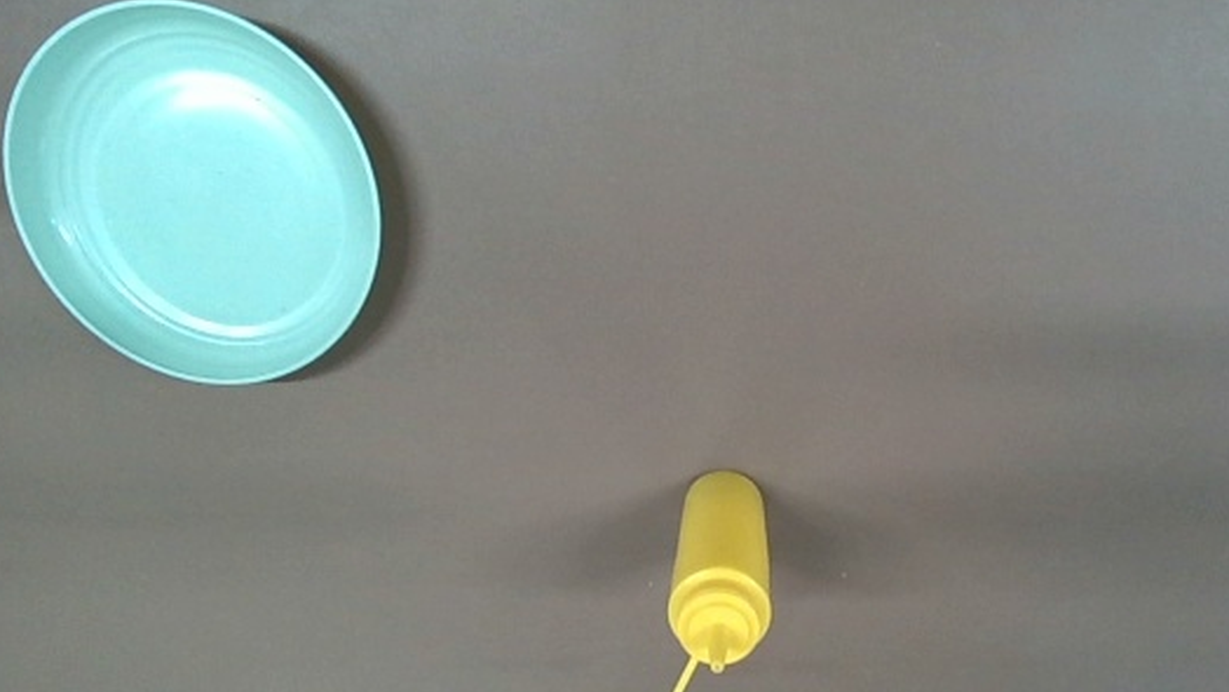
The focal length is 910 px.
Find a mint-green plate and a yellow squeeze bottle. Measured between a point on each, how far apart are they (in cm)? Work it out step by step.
Mint-green plate: pixel (188, 177), depth ~ 49.2 cm
Yellow squeeze bottle: pixel (721, 580), depth ~ 41.3 cm
Gap across the image ~ 35.7 cm
Depth gap = 49.2 - 41.3 = 7.9 cm
Straight-line distance = sqrt(gap across the image**2 + depth gap**2) = sqrt(35.7**2 + 7.9**2) = 36.6 cm
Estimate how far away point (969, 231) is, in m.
0.494
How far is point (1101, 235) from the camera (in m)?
0.493
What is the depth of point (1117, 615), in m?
0.569
